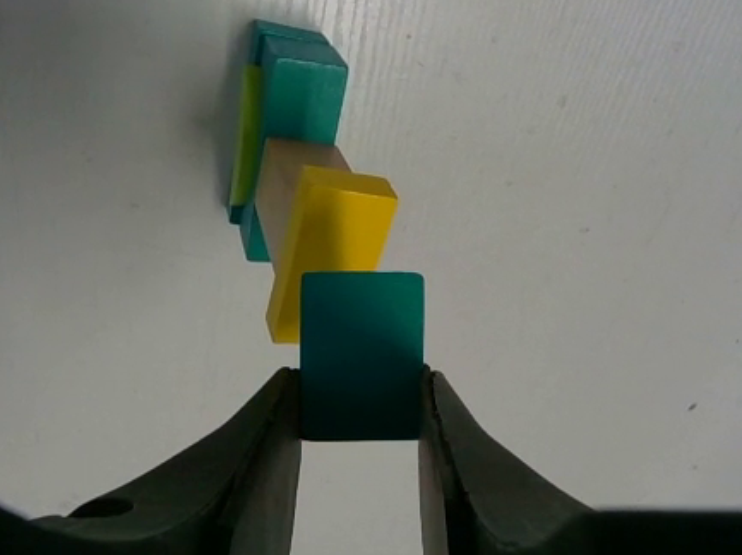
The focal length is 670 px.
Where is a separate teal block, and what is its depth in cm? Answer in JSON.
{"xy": [362, 319], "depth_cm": 14.4}
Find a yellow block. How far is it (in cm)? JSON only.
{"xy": [343, 211], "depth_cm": 17.3}
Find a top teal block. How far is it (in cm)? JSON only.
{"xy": [263, 28], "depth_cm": 22.7}
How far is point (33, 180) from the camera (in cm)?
24.3
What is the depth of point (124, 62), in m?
0.228
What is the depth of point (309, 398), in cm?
14.2
